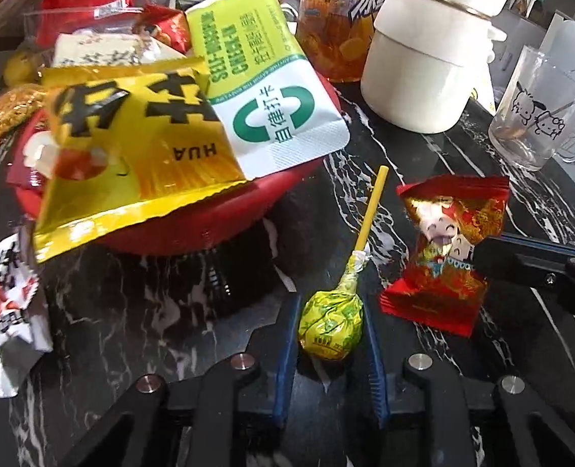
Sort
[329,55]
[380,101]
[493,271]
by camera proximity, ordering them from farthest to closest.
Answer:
[329,55], [380,101], [493,271]

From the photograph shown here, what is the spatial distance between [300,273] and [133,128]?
104mm

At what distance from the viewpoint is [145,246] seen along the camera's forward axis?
11.6cm

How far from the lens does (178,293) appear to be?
14.2 cm

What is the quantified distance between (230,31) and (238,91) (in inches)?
1.69

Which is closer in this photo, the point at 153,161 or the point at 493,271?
the point at 153,161

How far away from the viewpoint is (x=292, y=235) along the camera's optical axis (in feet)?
0.552

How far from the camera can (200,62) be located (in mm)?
113

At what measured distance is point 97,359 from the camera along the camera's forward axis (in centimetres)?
11.7

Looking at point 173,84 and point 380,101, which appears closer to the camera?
point 173,84

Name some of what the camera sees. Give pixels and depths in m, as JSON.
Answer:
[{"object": "green-white pouch", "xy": [269, 93], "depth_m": 0.112}, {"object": "black marble table", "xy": [137, 306], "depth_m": 0.135}, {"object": "orange drink bottle", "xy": [345, 7], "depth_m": 0.214}, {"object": "green-wrapped lollipop", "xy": [330, 323], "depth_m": 0.105}, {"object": "yellow bag", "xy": [127, 154], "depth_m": 0.082}]

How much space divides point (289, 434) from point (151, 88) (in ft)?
0.440

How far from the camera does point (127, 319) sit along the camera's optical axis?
13.1 centimetres

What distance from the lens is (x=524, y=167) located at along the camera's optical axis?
23.3 cm

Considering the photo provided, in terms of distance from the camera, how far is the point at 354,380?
0.123 m

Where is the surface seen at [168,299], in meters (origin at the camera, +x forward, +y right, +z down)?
(0.140, -0.058, 0.032)

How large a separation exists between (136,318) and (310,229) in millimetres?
103

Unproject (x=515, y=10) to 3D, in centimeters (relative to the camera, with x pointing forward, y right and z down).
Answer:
(136.7, 161.7, -166.5)
